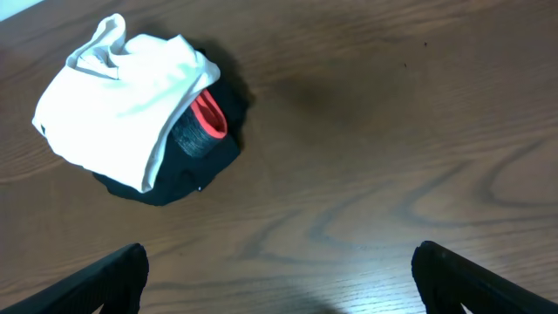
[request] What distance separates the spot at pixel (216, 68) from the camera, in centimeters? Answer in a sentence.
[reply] The spot at pixel (216, 68) appears at a camera distance of 33.9 cm.
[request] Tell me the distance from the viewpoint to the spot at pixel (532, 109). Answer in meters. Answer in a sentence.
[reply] The z-distance from the camera to the spot at pixel (532, 109) is 0.333 m.
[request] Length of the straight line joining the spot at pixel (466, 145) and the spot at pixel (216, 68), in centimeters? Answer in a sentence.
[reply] The spot at pixel (466, 145) and the spot at pixel (216, 68) sit about 31.7 cm from each other.
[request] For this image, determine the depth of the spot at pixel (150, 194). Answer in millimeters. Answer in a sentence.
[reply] The z-distance from the camera to the spot at pixel (150, 194) is 343 mm.
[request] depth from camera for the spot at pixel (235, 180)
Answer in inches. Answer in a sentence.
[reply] In camera coordinates, the spot at pixel (235, 180) has a depth of 16.1 in.
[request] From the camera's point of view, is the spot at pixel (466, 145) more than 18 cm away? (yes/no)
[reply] yes
